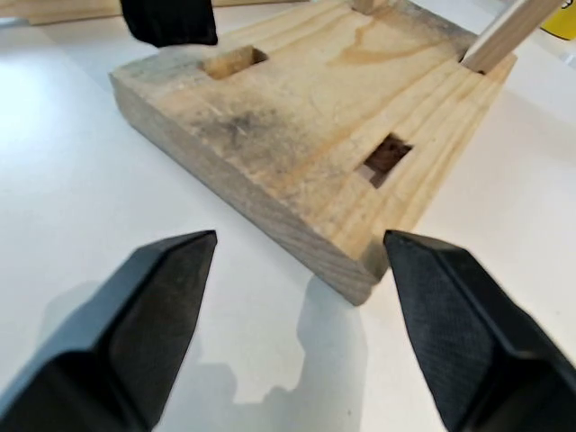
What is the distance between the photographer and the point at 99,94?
151 mm

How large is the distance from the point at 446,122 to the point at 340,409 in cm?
15.0

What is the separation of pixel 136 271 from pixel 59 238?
71 millimetres

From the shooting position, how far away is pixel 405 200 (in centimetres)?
11.7

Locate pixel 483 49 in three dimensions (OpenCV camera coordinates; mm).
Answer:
(128, -121, 181)

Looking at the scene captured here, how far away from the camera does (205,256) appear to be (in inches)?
3.54

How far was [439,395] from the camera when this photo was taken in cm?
6.4

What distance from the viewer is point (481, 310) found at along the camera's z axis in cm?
5.4

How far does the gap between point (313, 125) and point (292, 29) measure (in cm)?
9.4

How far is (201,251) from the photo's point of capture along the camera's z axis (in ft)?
0.28

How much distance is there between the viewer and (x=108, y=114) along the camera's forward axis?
0.14m

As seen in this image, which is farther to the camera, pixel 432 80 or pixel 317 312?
pixel 432 80

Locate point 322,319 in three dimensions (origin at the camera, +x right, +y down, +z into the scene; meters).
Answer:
(0.012, 0.035, 0.106)

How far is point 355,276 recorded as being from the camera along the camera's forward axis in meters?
0.10

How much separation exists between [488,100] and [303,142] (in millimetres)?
140

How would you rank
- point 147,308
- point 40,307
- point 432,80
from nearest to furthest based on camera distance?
point 147,308 < point 40,307 < point 432,80

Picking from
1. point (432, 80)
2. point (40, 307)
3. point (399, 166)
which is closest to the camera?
point (40, 307)

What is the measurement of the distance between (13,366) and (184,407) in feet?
0.18

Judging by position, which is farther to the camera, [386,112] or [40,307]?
[386,112]

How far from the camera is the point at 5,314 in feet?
0.29

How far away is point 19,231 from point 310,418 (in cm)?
12.8

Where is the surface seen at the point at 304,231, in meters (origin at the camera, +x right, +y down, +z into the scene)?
(0.005, 0.001, 0.106)

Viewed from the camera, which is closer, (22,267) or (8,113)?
(22,267)
